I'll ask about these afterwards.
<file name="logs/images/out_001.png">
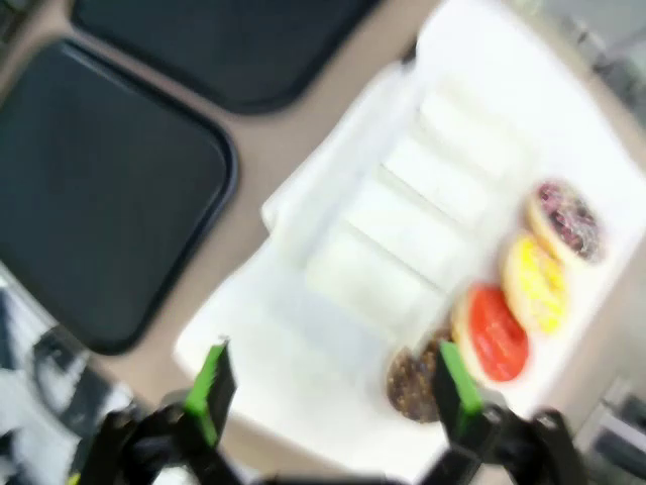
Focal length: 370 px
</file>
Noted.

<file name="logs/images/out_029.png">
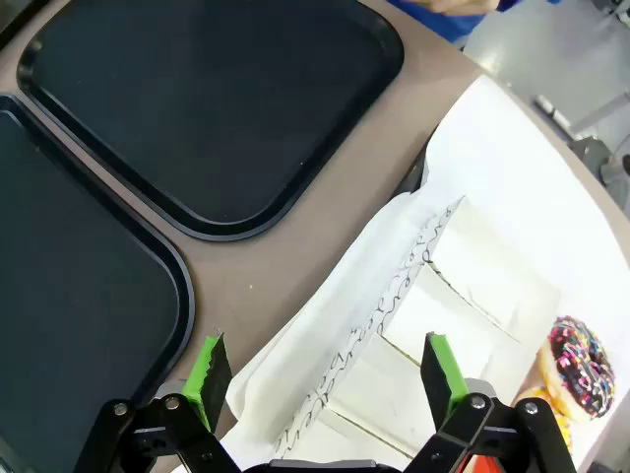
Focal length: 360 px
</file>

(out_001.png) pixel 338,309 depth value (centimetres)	29.7
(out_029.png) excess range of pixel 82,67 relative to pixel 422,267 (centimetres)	4.3
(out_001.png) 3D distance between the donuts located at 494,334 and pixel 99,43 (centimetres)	48.2
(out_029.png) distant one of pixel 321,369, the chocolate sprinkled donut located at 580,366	chocolate sprinkled donut located at 580,366
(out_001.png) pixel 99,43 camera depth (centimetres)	30.2
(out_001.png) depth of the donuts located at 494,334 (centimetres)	25.7
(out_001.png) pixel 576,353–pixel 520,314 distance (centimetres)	14.8
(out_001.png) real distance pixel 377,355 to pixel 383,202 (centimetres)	12.9
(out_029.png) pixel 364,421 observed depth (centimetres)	19.2
